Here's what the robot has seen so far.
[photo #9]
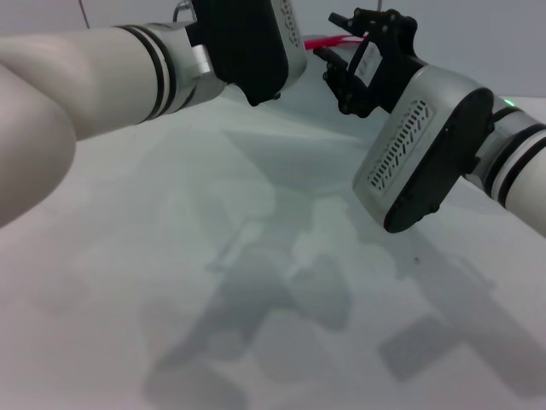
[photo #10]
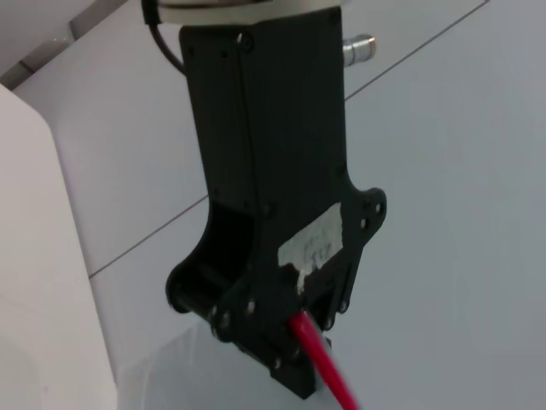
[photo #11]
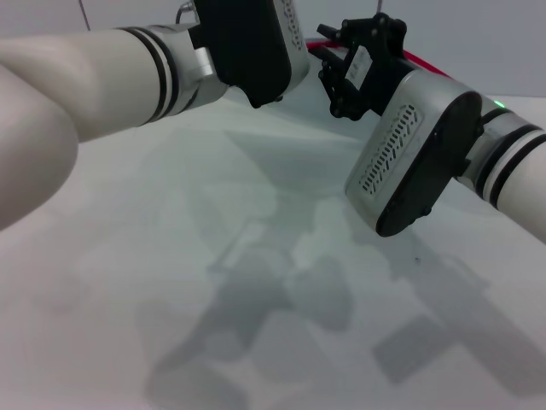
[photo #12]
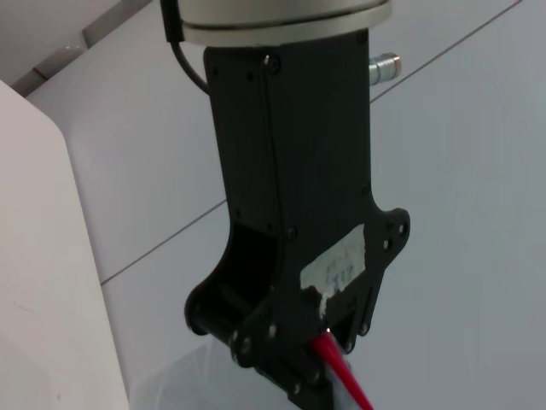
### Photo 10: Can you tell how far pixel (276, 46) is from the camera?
roughly 12.2 centimeters

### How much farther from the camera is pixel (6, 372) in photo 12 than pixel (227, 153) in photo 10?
25.1 centimeters

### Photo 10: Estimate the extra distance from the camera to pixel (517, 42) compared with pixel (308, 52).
roughly 37.3 centimeters

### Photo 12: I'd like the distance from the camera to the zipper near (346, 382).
roughly 15.8 centimeters

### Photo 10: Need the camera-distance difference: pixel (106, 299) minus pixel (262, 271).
roughly 43.3 centimeters

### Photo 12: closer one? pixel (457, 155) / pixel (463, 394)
pixel (463, 394)

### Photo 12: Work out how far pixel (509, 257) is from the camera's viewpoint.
roughly 41.9 centimeters

